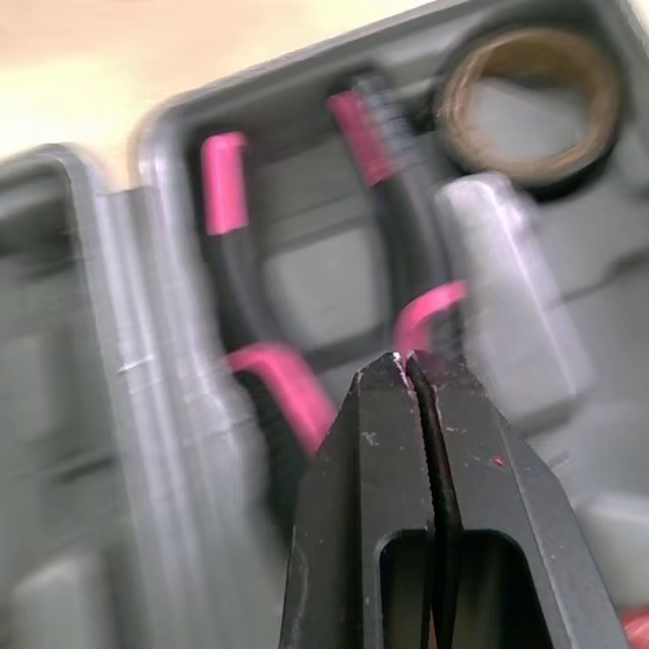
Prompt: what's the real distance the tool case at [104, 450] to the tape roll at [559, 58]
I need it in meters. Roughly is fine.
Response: 0.14m

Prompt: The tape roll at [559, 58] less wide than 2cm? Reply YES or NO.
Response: NO

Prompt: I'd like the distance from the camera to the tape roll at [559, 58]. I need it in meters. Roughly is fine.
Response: 0.13m

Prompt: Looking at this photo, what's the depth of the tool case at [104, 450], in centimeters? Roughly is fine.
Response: 12cm

